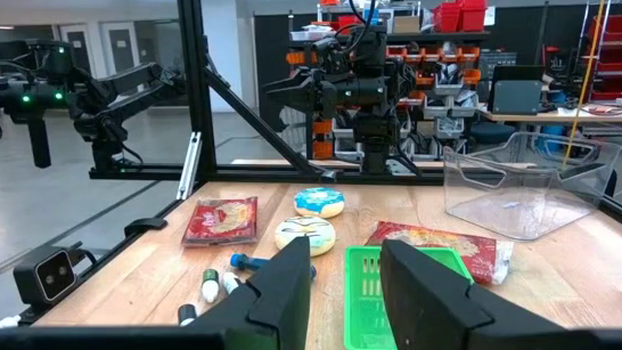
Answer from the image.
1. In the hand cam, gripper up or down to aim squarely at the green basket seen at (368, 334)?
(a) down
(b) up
a
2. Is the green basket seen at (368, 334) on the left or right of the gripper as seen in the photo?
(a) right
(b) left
a
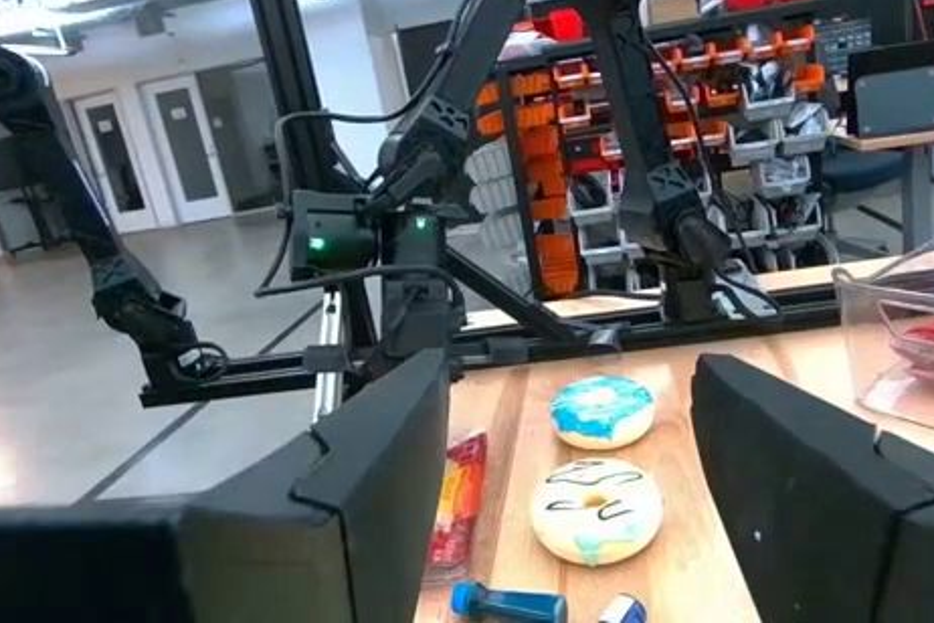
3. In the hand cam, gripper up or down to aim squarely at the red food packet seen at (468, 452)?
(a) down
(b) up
a
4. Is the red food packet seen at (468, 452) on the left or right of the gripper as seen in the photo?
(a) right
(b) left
b
